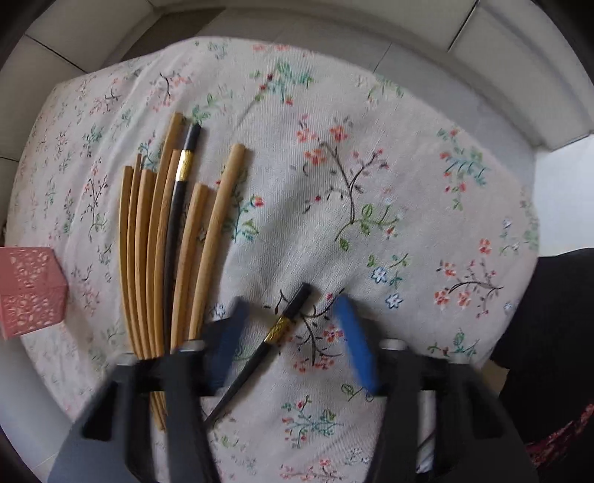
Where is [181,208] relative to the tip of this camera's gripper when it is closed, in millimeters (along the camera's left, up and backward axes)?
(72, 61, -3)

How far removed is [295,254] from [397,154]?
0.083m

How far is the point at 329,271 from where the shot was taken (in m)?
0.122

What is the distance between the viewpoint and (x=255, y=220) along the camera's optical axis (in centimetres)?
12.6

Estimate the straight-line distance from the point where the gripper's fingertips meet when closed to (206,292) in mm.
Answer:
54

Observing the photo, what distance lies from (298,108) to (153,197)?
111mm

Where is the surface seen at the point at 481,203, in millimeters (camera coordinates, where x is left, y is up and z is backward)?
(-121, 27, -108)

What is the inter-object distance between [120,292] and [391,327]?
0.641 ft

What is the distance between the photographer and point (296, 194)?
12.3 cm

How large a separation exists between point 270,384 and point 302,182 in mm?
124

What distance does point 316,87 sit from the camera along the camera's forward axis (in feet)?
0.393

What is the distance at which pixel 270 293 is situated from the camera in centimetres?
12.6

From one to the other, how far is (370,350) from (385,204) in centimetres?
7.9

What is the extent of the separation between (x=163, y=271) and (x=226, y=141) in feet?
0.306

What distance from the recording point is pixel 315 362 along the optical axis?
12.3 cm

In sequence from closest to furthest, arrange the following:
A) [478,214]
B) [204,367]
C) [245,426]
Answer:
[204,367] < [478,214] < [245,426]

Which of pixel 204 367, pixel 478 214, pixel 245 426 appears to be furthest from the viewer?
pixel 245 426

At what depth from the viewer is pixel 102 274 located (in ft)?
0.473

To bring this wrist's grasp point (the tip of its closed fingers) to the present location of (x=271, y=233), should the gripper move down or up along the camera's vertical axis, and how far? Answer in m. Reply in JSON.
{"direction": "up", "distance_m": 0.043}

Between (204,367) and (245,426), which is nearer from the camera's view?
(204,367)

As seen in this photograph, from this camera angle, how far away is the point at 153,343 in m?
0.135

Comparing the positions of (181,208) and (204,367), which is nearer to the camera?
(204,367)

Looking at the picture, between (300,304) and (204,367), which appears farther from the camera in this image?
(300,304)

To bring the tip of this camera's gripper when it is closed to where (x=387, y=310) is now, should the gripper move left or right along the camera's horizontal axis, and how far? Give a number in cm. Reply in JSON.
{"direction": "right", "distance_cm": 5.2}

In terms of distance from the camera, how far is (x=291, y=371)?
12.5 centimetres

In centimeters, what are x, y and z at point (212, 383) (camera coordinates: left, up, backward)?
(2.7, -4.7, -6.4)

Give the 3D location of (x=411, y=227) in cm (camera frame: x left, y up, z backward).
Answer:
(-6.6, 1.0, -11.5)
